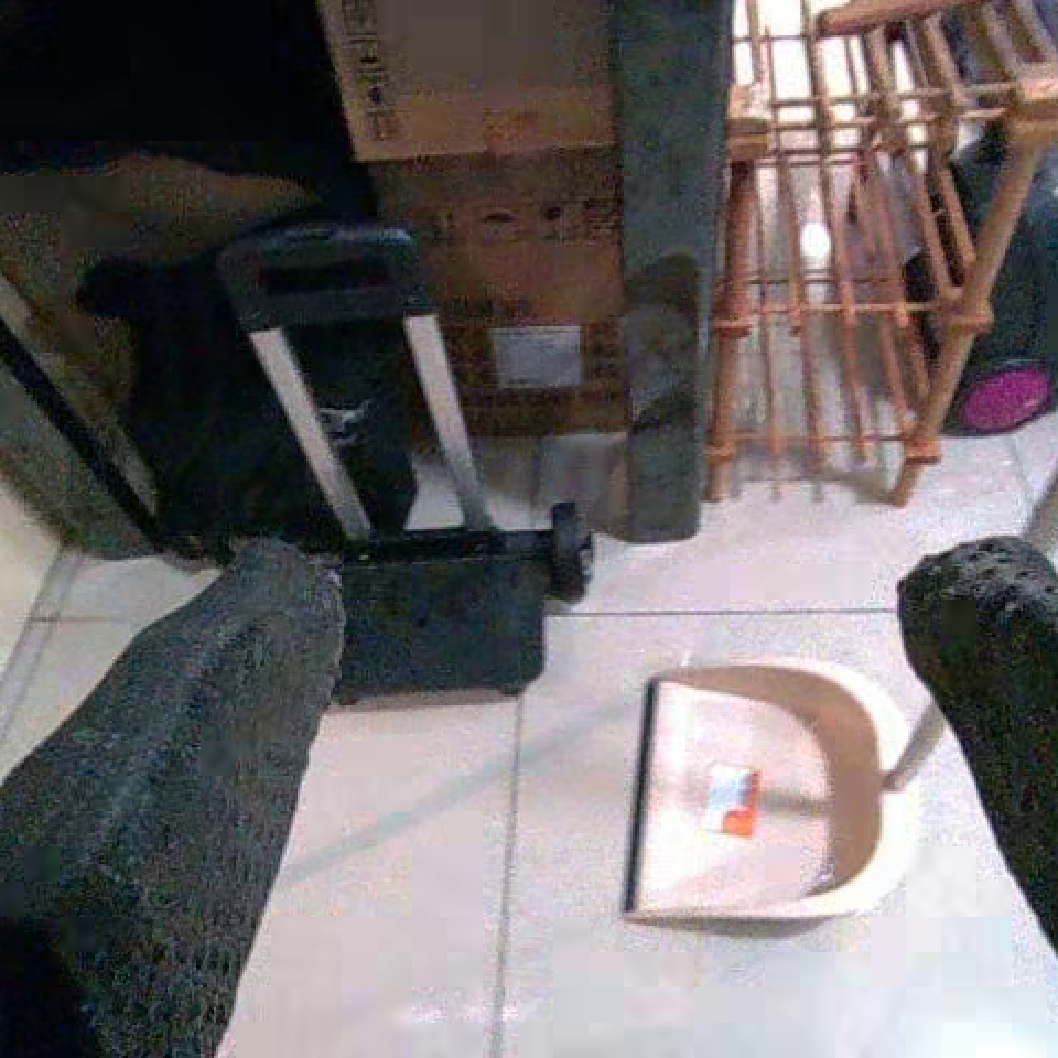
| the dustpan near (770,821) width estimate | 0.25 meters. |
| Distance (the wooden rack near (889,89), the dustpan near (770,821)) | 0.62 meters. |
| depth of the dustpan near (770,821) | 0.81 meters. |
